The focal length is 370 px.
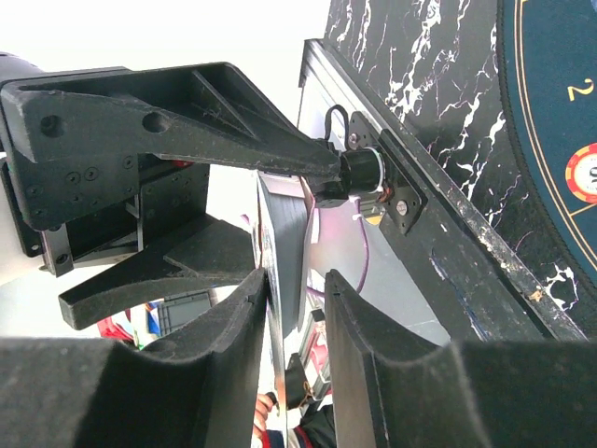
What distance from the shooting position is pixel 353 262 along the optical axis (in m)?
0.665

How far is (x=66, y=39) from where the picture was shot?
1.779 feet

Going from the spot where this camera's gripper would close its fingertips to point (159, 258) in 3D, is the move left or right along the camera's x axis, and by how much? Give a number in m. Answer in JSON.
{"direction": "left", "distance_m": 0.072}

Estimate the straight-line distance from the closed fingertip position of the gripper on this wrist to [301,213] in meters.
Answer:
0.026

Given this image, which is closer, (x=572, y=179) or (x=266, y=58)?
(x=572, y=179)

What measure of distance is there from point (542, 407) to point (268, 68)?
736 millimetres

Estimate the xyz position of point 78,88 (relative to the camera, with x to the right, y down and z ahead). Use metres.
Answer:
(-0.078, -0.049, 0.128)

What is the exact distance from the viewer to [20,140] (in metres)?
0.118

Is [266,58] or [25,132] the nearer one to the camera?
[25,132]

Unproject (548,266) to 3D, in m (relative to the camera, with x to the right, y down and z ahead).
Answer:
(0.210, 0.033, 0.305)

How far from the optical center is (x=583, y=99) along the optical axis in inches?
9.94

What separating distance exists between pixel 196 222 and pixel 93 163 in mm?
74

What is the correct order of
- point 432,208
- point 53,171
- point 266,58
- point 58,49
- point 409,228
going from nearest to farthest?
point 53,171
point 432,208
point 409,228
point 58,49
point 266,58

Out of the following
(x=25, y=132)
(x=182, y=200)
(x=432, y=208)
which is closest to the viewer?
(x=25, y=132)

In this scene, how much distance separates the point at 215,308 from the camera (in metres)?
0.100

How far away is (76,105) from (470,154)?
1.139 feet

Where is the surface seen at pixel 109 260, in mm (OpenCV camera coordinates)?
(-97, 17, 186)

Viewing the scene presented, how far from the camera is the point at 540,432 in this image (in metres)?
0.029

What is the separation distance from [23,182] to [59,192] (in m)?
0.014

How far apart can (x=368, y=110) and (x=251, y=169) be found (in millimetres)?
410

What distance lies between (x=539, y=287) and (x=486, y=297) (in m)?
0.069

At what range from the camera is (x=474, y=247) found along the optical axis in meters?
0.387

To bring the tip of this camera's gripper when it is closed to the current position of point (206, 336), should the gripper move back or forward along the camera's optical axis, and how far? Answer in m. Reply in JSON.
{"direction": "back", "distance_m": 0.069}

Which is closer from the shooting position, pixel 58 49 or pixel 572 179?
pixel 572 179

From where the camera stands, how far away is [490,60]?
32.0 cm

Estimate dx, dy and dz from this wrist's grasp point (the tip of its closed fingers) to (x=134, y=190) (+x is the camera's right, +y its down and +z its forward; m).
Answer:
(-0.078, -0.038, 0.027)

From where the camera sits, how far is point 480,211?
36.4cm
